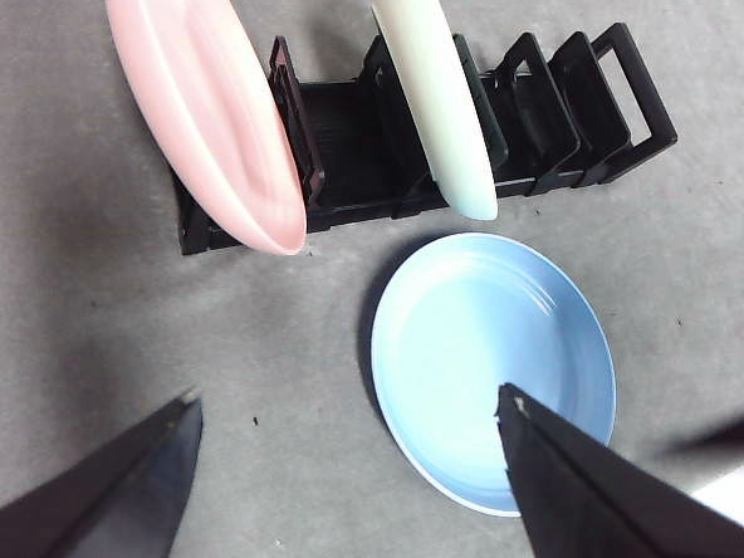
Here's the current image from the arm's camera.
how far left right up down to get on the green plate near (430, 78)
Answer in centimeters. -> right: 3.9cm, then up: 5.9cm
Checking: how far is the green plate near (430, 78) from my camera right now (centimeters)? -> 29.1cm
